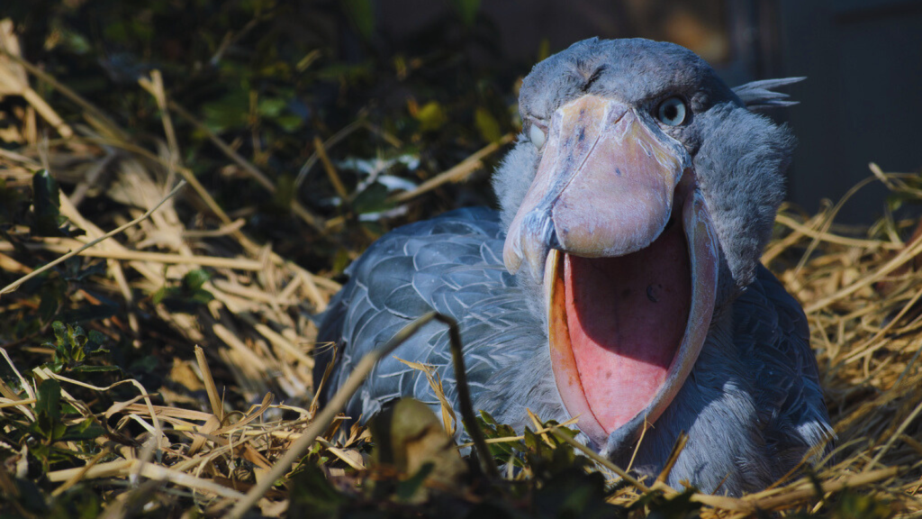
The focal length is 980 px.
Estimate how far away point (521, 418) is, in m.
0.803
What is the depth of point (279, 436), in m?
0.800
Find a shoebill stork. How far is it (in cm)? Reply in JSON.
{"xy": [610, 275], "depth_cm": 78.4}
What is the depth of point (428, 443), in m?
0.605
